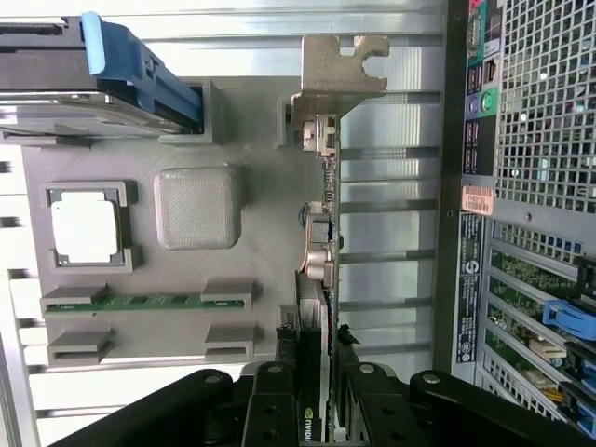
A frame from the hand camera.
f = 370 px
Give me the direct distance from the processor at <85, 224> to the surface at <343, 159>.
18.7 centimeters
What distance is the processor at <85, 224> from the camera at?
25.0 centimeters
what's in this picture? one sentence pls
A gripper's view of a graphics card between its black fingers, with a grey tray of computer parts on the left and a computer case on the right.
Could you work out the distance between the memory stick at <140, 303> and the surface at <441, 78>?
26.4 centimeters
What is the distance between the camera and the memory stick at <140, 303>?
25.9 centimeters
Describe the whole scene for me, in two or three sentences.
A black gripper at the bottom of the view is around an upright graphics card with a metal bracket at its far end. To the left, a grey tray holds a square silver processor, a green memory stick and a drive with a blue caddy or bracket, all on a ribbed metallic surface. On the right is part of a computer case with a perforated metal panel, coloured ports and a few blue tabs.
